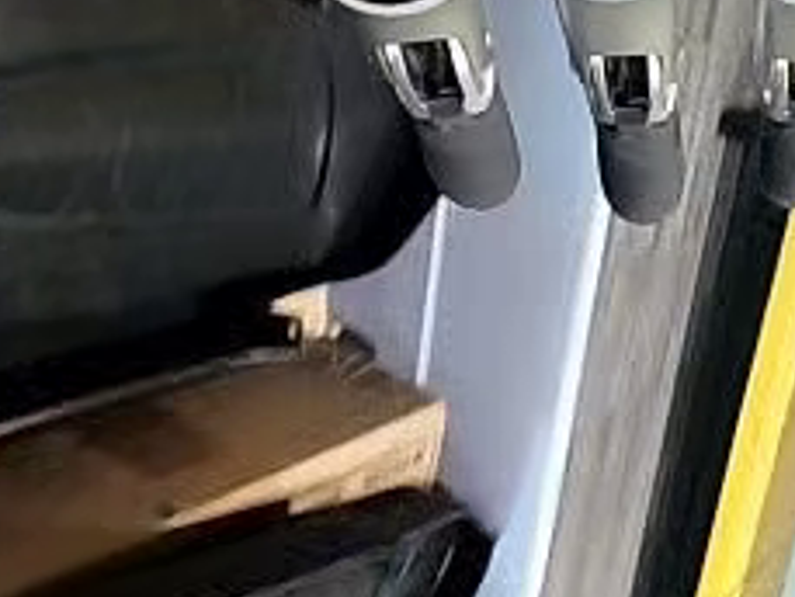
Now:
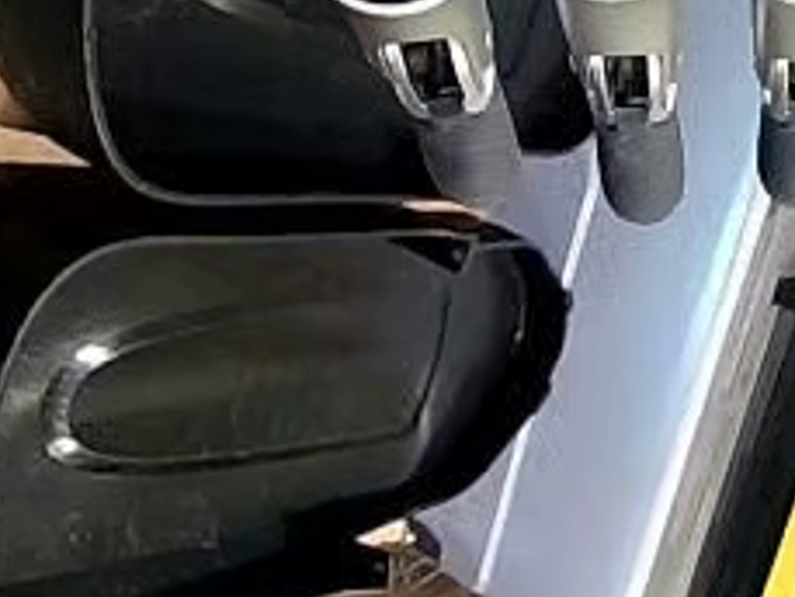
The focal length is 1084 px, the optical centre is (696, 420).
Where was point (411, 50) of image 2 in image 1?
on the gripper
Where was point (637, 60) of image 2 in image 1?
on the gripper
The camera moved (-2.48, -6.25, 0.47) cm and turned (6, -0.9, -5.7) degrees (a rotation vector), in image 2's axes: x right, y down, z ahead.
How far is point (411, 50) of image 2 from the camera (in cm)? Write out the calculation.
Match in image 1: it moves with the camera, so can't triangulate
Estimated depth ≈ 14.6 cm
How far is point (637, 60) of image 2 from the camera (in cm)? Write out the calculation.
Match in image 1: it moves with the camera, so can't triangulate
Estimated depth ≈ 16.0 cm
